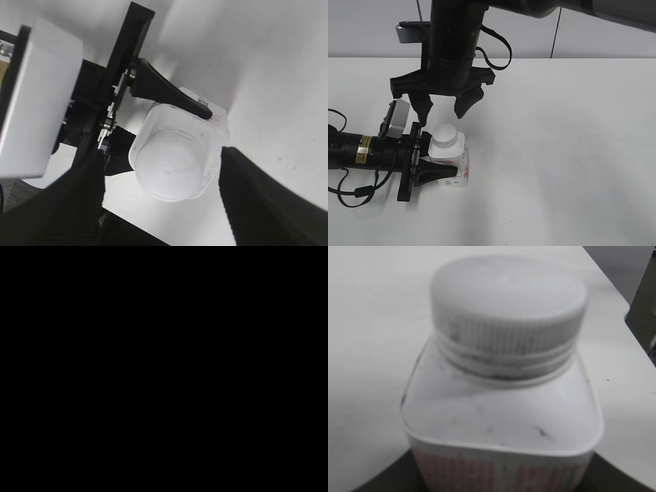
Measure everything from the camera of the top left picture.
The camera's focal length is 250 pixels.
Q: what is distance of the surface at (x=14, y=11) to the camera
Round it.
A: The camera sees the surface at (x=14, y=11) at a depth of 27 cm.
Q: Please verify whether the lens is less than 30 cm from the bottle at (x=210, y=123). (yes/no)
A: yes
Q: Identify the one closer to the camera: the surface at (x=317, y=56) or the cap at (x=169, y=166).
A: Checking the surface at (x=317, y=56) against the cap at (x=169, y=166), the one with less depth is the cap at (x=169, y=166).
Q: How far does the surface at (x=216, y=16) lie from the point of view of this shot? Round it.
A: The z-distance from the camera to the surface at (x=216, y=16) is 23 cm.
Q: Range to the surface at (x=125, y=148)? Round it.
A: The z-distance from the camera to the surface at (x=125, y=148) is 20 cm.
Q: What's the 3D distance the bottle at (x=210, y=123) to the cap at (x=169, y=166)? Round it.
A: In the real scene, the bottle at (x=210, y=123) and the cap at (x=169, y=166) are separated by 4 cm, point to point.
